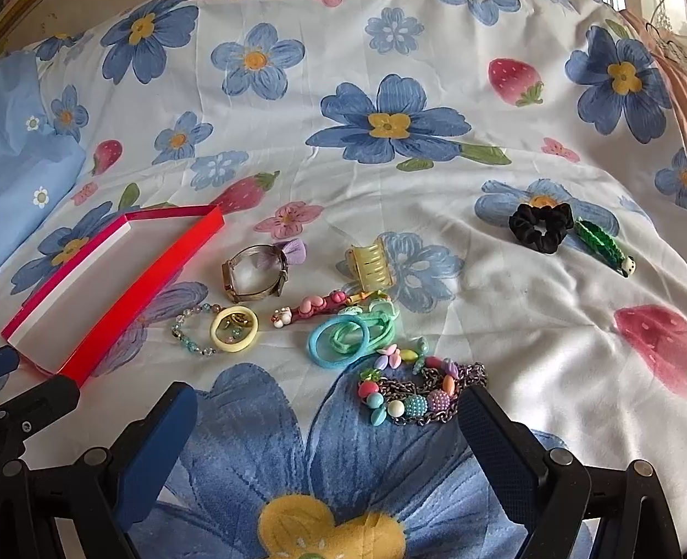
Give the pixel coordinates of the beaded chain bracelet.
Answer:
(420, 392)

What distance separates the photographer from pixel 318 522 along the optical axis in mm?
133

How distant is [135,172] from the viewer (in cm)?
59.5

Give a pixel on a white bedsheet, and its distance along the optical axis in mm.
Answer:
(419, 202), 358 mm

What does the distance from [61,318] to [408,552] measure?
43.6cm

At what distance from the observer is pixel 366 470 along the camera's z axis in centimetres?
15.4

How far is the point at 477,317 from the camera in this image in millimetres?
235

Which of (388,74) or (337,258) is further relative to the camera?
(388,74)

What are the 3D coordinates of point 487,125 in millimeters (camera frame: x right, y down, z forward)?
(261, -277, 525)

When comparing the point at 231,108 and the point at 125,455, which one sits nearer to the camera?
the point at 125,455

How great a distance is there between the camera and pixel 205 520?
13.4 cm

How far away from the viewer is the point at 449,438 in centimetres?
16.2

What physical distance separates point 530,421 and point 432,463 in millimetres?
64

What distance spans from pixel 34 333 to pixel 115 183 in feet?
1.37

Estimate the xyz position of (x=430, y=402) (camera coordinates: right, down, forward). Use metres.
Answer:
(0.050, 0.069, 0.178)

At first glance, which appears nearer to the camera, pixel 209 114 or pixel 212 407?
pixel 212 407

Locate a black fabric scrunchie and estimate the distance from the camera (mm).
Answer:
[539,225], 307 mm

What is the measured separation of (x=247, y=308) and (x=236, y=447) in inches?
4.53

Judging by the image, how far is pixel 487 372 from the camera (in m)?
0.19

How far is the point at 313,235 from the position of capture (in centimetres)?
35.4
